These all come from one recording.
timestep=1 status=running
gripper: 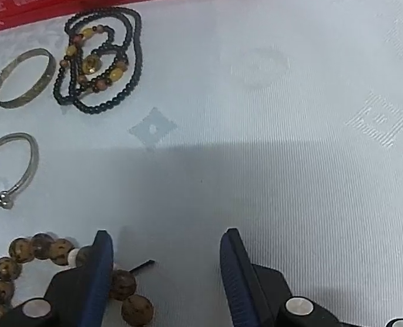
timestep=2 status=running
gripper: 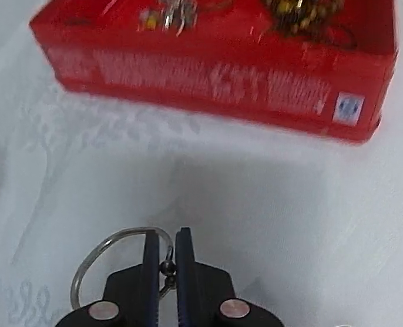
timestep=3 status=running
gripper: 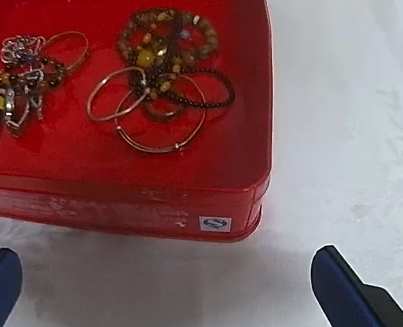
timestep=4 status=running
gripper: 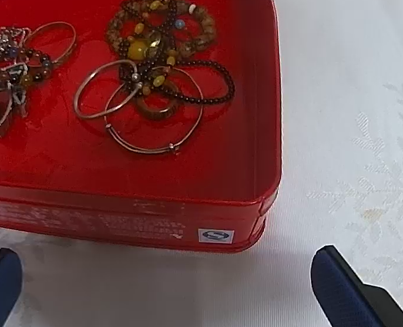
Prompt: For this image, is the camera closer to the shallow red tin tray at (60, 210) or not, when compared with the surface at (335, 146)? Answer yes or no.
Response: Yes.

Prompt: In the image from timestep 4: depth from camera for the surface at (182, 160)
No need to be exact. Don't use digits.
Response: Twenty centimetres.

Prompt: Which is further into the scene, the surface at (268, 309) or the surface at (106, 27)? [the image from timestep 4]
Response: The surface at (106, 27).

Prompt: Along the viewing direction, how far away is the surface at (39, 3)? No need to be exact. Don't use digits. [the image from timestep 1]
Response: Twenty-four centimetres.

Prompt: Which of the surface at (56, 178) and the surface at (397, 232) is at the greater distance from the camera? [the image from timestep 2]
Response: The surface at (56, 178).

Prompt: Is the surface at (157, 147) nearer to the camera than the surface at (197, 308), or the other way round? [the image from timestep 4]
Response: The surface at (197, 308).

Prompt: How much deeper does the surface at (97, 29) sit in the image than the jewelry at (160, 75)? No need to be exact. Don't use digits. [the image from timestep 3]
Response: Five centimetres.

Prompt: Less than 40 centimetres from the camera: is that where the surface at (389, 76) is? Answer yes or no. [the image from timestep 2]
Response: Yes.

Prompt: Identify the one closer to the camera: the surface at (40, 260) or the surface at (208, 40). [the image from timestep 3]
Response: The surface at (40, 260).

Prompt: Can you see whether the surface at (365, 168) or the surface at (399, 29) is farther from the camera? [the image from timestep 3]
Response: The surface at (399, 29).

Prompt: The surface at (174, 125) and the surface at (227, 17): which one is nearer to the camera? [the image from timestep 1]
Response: The surface at (174, 125).

